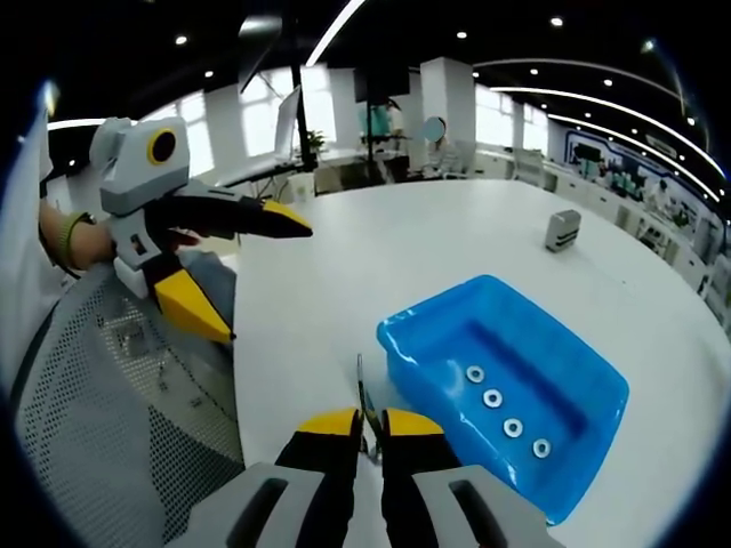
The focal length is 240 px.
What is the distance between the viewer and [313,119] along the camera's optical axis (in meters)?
3.16

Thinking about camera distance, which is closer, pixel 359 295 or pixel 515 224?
pixel 359 295

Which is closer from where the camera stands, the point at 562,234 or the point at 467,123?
the point at 562,234

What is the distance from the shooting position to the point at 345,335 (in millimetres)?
223

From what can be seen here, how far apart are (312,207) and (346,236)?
0.772 ft

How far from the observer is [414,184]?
72.0 centimetres

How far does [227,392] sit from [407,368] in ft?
0.52

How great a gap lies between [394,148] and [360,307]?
2.14 metres

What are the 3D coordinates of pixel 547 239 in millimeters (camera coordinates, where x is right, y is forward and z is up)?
(317, 334, 94)

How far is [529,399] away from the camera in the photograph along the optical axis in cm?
14.5

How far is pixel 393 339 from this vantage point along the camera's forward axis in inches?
5.85

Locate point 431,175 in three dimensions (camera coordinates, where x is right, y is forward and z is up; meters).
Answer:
(0.590, 2.023, 1.096)

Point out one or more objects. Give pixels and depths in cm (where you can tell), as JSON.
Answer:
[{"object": "container", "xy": [434, 331], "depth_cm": 18.8}, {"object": "mesh chair", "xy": [115, 412]}]

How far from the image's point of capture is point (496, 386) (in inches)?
6.31

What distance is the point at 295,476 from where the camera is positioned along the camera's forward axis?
0.05m

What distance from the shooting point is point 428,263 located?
0.32 m

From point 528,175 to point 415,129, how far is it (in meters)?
2.43

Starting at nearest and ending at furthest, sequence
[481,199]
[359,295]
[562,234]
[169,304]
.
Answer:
[169,304], [359,295], [562,234], [481,199]
